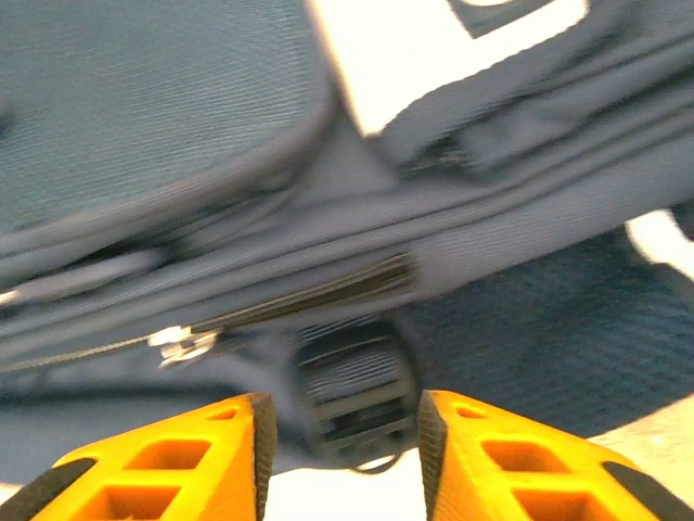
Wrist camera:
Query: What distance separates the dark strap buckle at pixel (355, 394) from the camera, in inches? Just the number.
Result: 4.7
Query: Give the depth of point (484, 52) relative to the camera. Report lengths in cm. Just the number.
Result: 10.1
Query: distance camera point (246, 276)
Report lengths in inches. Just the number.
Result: 4.0
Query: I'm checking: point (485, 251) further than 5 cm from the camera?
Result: Yes.
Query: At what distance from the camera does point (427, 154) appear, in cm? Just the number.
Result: 10.2
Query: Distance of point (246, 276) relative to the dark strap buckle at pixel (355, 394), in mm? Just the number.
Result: 45
